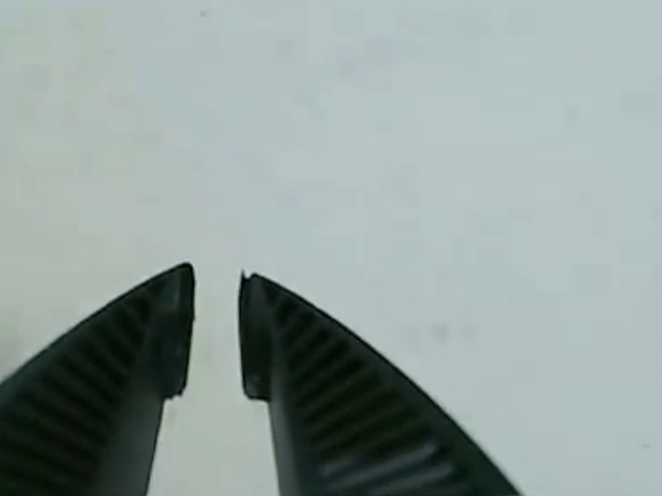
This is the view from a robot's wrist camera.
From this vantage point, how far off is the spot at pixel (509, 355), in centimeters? 21.5 centimetres.
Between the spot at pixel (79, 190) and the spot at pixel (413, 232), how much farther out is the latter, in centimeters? 3.4 centimetres.
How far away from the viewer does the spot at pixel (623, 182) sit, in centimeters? 25.2 centimetres.
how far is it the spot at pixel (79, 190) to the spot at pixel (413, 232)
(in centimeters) 8.6 centimetres.
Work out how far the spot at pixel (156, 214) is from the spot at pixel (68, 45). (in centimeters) 4.7 centimetres.
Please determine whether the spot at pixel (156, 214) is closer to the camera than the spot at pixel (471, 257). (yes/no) Yes.
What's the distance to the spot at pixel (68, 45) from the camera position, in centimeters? 18.8 centimetres.
